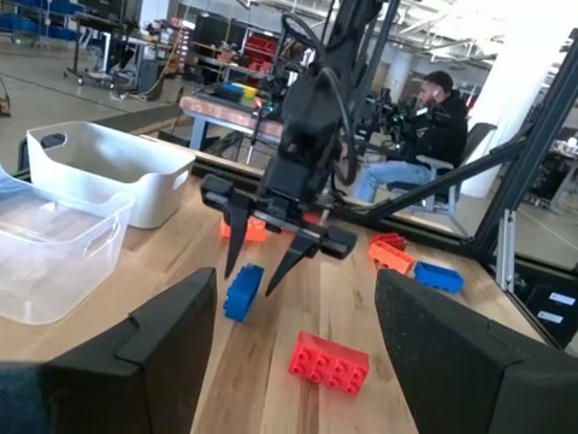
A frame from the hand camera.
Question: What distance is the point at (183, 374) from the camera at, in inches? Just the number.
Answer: 2.9

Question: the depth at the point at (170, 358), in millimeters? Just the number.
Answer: 65

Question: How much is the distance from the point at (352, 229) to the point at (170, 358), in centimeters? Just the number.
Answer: 66.7

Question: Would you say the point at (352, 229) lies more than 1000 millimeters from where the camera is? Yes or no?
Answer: No

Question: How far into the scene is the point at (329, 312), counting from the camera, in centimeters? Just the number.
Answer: 44.0

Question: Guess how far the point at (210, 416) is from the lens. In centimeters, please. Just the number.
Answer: 27.0

